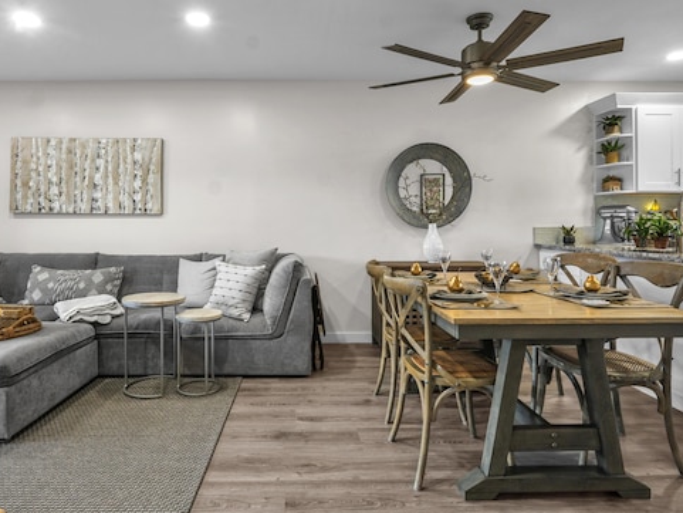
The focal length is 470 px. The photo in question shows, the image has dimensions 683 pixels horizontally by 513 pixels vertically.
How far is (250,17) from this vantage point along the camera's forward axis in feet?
10.2

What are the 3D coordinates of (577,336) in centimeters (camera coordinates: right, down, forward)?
(88, 30, 183)

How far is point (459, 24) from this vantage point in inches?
130

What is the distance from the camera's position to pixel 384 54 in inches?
150

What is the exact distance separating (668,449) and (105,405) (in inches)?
120

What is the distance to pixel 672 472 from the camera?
7.17ft

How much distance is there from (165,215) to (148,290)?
870 mm

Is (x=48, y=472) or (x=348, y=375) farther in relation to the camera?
(x=348, y=375)

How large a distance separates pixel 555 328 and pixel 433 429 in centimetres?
105

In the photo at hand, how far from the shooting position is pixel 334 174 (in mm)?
4520

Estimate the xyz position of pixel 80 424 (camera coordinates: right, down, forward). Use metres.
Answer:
(-1.45, 0.93, 2.48)

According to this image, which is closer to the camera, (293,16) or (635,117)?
(293,16)

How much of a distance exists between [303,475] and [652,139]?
425cm

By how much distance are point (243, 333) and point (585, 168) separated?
364 cm

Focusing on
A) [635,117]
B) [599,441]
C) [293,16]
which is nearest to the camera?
[599,441]

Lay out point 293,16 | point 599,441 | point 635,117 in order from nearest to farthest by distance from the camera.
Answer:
point 599,441
point 293,16
point 635,117

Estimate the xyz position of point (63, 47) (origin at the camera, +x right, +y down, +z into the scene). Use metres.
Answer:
(-2.17, -1.63, 3.48)

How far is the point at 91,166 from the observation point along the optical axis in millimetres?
4251

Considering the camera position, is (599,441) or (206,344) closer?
(599,441)

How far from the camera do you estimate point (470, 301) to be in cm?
207

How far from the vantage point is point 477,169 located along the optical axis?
15.2 feet

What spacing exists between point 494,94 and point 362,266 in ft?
6.85

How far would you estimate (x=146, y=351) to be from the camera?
331 centimetres
